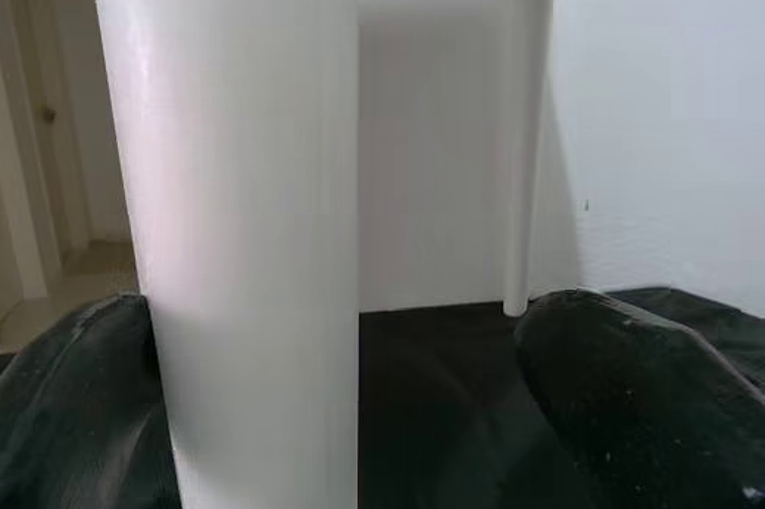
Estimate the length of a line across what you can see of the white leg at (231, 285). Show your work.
Real size ≈ 3.4 cm
Edges: (143, 285), (356, 285)
Size in the image = 356 − 143 = 213 px
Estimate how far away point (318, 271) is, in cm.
9.0
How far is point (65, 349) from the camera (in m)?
0.070
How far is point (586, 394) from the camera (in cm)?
8.0
